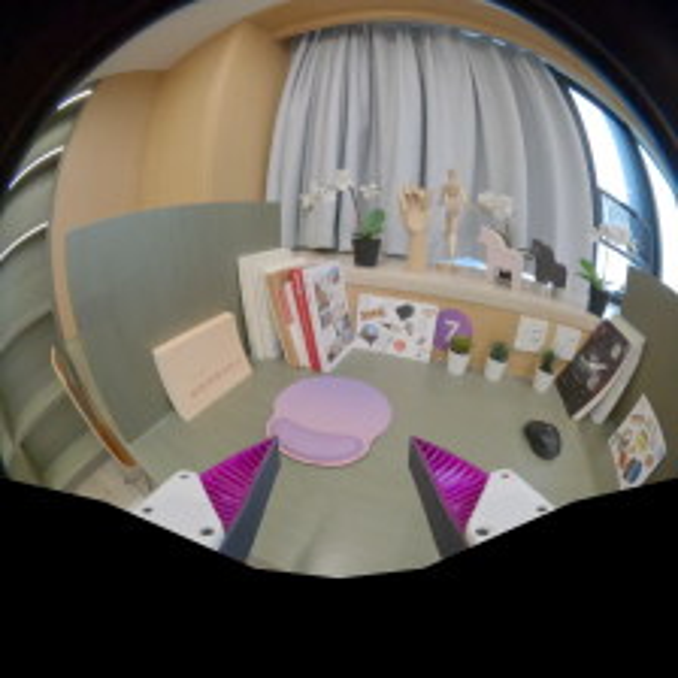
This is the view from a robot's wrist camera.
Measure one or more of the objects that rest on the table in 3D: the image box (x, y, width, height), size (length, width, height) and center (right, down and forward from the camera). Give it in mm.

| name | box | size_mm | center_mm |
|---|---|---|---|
| purple mouse pad | [266, 375, 124, 91] | [226, 209, 17] | [-25, 142, 485] |

